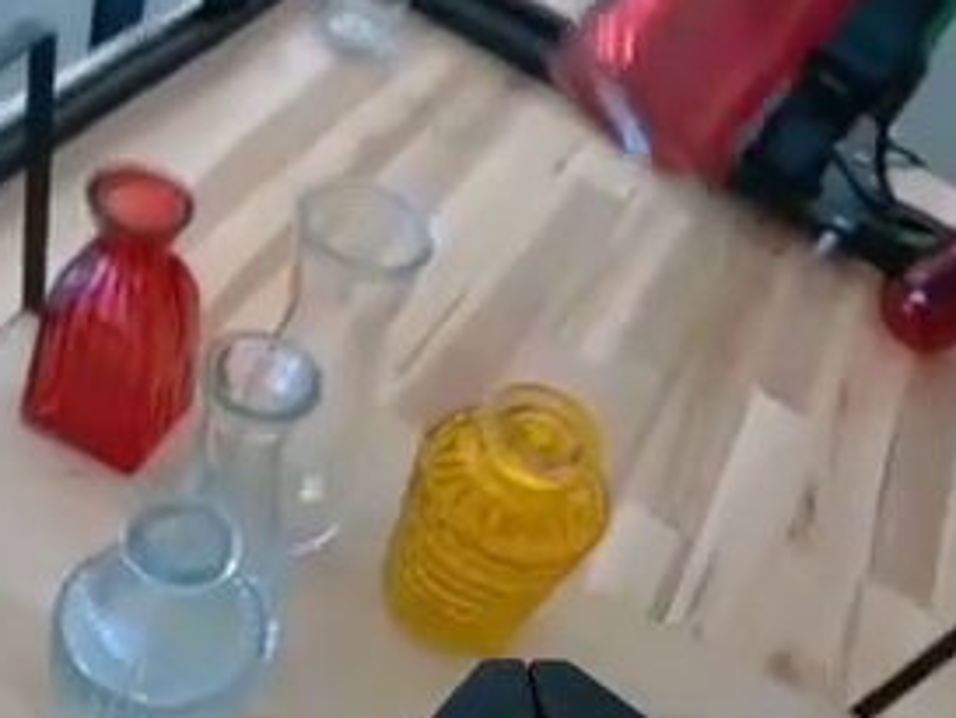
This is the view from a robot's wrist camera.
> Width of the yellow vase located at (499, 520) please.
2.7 inches.
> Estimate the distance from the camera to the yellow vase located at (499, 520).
15.3 inches.
